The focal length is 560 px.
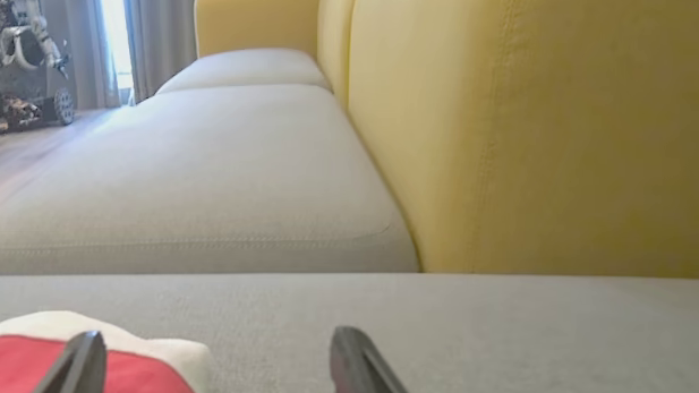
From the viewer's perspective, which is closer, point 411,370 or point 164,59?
point 411,370

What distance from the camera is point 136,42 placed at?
3588 millimetres

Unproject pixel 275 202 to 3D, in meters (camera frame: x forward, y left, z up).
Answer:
(0.672, 0.086, -0.005)

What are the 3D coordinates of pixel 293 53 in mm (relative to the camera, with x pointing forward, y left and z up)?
(2484, 242, 588)

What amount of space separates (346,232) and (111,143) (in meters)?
0.516

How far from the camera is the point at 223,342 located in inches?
12.59

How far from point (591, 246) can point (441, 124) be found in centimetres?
18.5

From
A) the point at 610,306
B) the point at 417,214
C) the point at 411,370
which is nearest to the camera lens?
the point at 411,370

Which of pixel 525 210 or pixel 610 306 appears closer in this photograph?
pixel 610 306

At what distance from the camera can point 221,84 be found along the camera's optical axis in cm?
172.7

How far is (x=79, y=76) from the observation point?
3.552 metres

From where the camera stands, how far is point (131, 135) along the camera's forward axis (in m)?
0.976

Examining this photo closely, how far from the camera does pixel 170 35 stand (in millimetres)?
3606

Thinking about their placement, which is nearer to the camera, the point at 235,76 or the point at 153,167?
the point at 153,167

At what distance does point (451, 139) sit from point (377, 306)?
0.894 feet

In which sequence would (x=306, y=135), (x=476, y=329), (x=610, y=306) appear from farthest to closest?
(x=306, y=135) → (x=610, y=306) → (x=476, y=329)

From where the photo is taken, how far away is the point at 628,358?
0.339 m

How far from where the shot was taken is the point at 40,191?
702mm

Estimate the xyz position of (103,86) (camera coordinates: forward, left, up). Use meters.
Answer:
(3.609, 1.602, 0.750)

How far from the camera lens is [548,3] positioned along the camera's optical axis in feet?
1.742

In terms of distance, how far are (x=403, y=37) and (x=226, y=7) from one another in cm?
220.1

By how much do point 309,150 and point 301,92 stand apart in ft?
2.041

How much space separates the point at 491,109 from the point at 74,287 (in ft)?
1.303
